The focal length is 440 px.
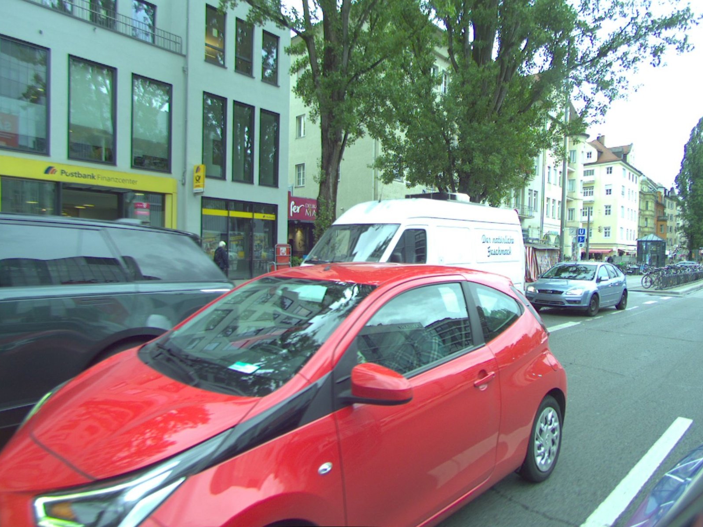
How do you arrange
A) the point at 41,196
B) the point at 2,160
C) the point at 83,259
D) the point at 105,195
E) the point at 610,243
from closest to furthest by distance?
1. the point at 83,259
2. the point at 2,160
3. the point at 41,196
4. the point at 105,195
5. the point at 610,243

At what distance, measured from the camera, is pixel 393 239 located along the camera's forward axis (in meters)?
6.35

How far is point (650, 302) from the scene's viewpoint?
52.0 feet

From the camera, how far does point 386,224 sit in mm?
6819

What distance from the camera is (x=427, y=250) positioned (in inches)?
273

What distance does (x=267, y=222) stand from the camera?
72.7ft

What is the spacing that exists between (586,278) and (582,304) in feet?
3.04

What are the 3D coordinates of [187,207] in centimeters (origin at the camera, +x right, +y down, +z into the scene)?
(-679, -222, 1772)

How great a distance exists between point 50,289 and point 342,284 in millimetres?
2217

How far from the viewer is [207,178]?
18295 millimetres

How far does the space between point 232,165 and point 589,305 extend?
14.7 meters

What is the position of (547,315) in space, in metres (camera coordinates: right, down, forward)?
(5.10, 1.31, 11.69)

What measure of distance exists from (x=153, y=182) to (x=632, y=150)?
88897 mm

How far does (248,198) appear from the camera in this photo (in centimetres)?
1980

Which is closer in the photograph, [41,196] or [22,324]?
[22,324]

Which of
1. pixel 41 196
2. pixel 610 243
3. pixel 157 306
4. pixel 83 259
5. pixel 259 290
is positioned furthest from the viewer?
pixel 610 243

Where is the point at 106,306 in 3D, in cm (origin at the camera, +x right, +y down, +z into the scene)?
(-192, 32, 333)

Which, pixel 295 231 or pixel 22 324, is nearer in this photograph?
pixel 22 324

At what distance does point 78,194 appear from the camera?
16.6 m

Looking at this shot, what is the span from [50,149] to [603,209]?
8470 cm

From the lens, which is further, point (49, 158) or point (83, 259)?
point (49, 158)

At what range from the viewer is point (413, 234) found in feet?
23.7

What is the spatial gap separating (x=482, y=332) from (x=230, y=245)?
13.5 m
